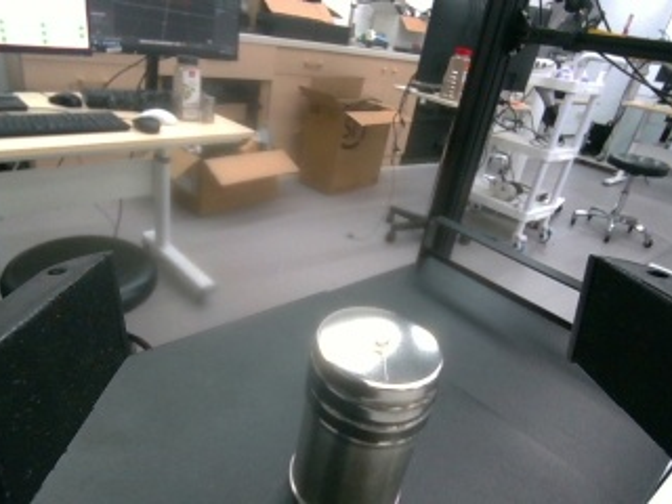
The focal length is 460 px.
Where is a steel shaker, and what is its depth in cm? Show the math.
Position in the image: (366, 408)
Edges: (307, 400), (425, 421)
Apparent span = sqrt((425 - 307)^2 + (421 - 400)^2) = 120 px
True span ≈ 3.6 cm
Depth = focal length * true span / apparent span = 460 * 3.6 / 120 = 13.8 cm
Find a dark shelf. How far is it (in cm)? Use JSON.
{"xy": [202, 418], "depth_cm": 20.4}
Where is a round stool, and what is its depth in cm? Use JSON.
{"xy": [133, 278], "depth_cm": 96.8}
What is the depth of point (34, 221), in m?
2.001
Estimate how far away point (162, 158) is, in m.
1.645
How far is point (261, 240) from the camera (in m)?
2.147
